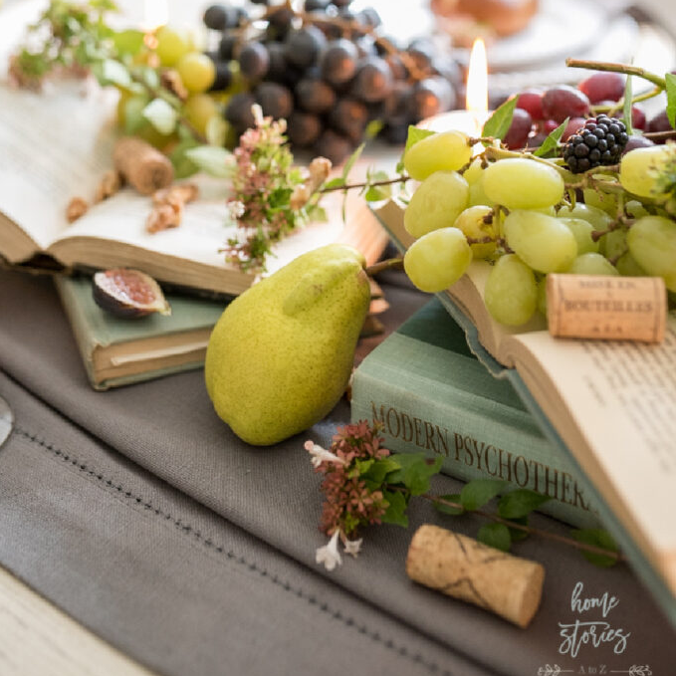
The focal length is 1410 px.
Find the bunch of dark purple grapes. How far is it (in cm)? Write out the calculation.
Position in the image: (327, 69)
Opposite edges: (206, 25), (455, 106)
Size in pixels = √((455 - 206)² + (106 - 25)²) = 262 px
Physical size ≈ 14.2 cm
Depth = focal length · physical size / size in pixels = 1410 · 14.2 / 262 = 76.4 cm
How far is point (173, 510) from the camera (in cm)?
58.0
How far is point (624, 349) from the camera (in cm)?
52.7
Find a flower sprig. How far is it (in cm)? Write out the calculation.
Position in the image: (407, 477)
Opposite edges: (317, 471), (614, 543)
Size in pixels = √((614 - 317)² + (543 - 471)²) = 306 px
Physical size ≈ 12.2 cm
Depth = focal length · physical size / size in pixels = 1410 · 12.2 / 306 = 56.2 cm
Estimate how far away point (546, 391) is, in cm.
51.7
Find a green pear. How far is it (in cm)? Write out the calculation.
Position in the image: (288, 345)
Opposite edges: (234, 429), (350, 247)
Size in pixels = √((350 - 234)² + (429 - 247)²) = 216 px
Physical size ≈ 9.2 cm
Depth = focal length · physical size / size in pixels = 1410 · 9.2 / 216 = 60.1 cm
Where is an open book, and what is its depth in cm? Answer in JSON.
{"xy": [74, 166], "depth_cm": 76.7}
